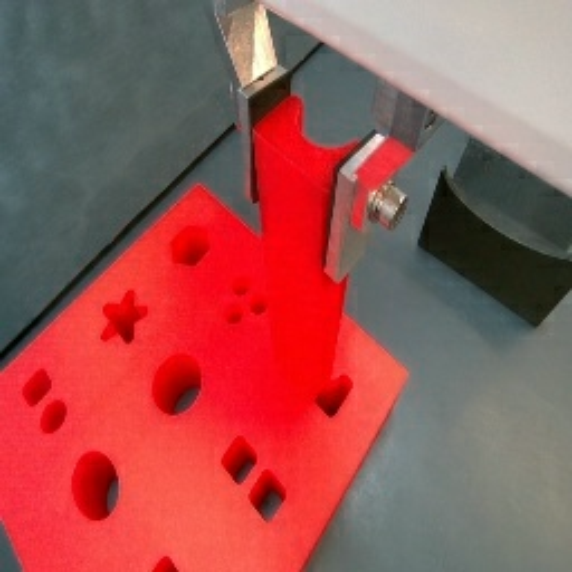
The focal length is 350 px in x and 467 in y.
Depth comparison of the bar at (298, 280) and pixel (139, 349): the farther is pixel (139, 349).
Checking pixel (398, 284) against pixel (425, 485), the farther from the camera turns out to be pixel (398, 284).
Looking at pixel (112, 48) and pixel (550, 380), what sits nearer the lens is pixel (550, 380).
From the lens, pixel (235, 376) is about 249 millimetres away.
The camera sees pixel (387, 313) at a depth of 321 millimetres.
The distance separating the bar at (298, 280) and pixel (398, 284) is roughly 205 millimetres.
